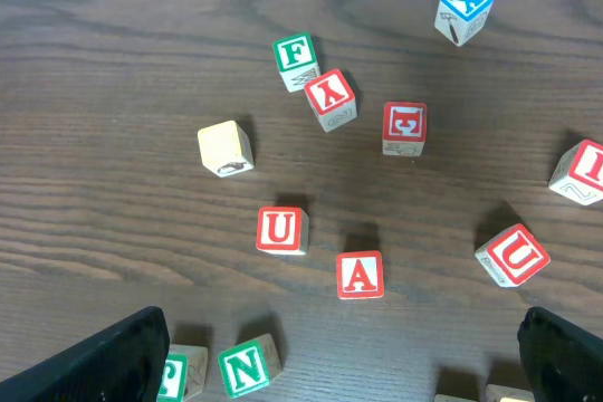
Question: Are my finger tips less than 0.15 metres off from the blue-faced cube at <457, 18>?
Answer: No.

